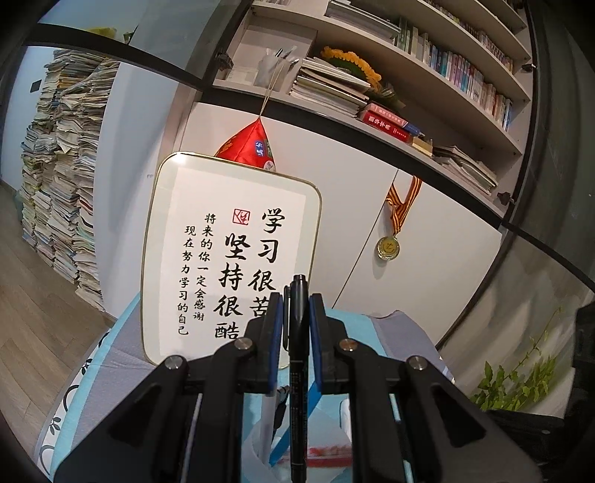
Estimate the camera's range to the surface at (274, 269). Answer in m.
Answer: The depth is 0.253 meters.
Estimate the camera's range to the black pen at (298, 372). Answer in m.
Answer: The depth is 0.101 meters.
Estimate the camera's range to the surface at (476, 162). Answer in m.
Answer: The depth is 0.603 meters.
